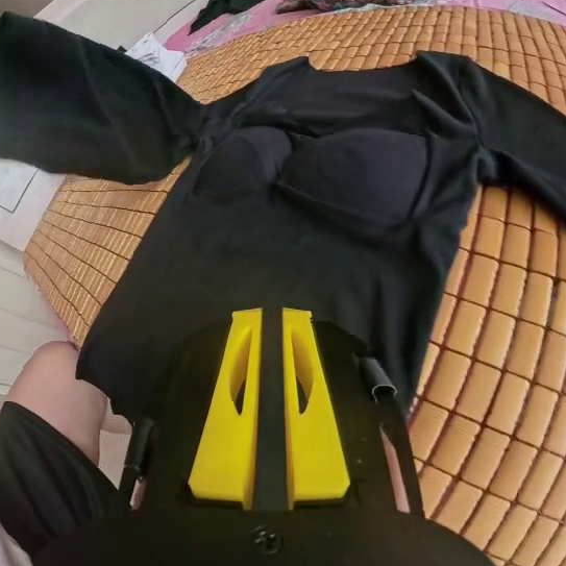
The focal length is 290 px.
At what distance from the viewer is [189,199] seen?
40.0cm

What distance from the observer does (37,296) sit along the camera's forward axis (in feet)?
3.667

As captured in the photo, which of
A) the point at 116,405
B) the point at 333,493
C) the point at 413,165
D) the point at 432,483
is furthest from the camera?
the point at 116,405

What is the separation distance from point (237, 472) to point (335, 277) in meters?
0.223

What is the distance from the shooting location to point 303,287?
0.273 m

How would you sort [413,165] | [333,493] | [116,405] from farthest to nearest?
[116,405] → [413,165] → [333,493]

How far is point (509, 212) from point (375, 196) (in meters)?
0.131

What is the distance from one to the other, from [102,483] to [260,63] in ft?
2.833

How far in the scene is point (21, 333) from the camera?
107.2 cm

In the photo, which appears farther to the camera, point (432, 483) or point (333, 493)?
point (432, 483)

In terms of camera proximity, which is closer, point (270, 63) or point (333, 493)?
point (333, 493)

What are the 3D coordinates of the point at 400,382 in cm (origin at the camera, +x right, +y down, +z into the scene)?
(9.2, 7.4, 20.8)

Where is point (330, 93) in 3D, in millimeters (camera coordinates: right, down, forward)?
(76, -290, 399)

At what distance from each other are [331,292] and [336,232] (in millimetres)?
63

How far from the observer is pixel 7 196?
78.7 centimetres

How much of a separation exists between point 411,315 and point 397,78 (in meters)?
0.358

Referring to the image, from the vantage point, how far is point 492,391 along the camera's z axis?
0.180m

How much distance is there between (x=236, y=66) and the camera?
23.74 inches

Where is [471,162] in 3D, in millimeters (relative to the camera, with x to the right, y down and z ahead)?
(178, -116, 235)

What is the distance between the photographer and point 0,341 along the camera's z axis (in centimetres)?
97.7

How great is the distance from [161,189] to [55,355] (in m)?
0.369

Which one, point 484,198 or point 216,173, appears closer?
point 484,198

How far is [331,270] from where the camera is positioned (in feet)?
0.889
